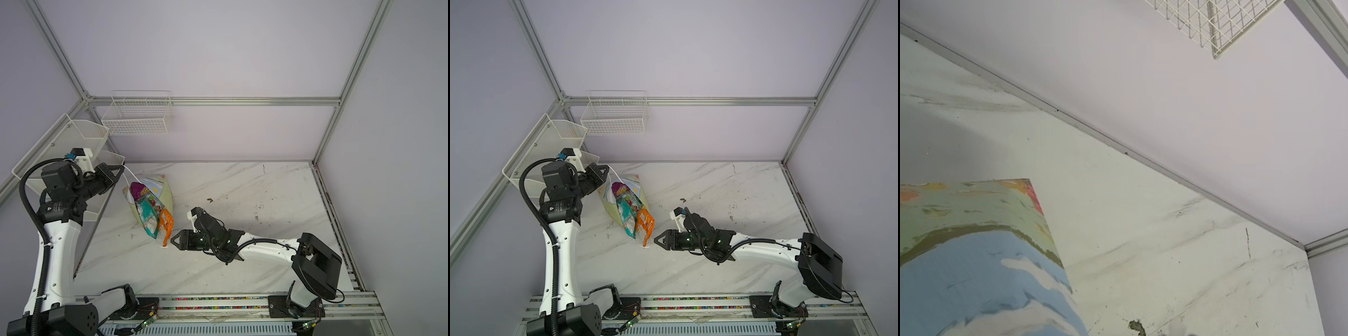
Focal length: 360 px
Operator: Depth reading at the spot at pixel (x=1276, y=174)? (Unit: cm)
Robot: The depth is 72.8 centimetres.
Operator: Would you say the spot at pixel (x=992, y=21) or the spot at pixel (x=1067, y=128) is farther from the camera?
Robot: The spot at pixel (x=1067, y=128) sits farther back.
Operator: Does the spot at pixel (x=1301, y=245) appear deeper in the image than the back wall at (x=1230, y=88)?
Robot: Yep
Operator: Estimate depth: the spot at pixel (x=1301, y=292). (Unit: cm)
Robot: About 84.8 centimetres.
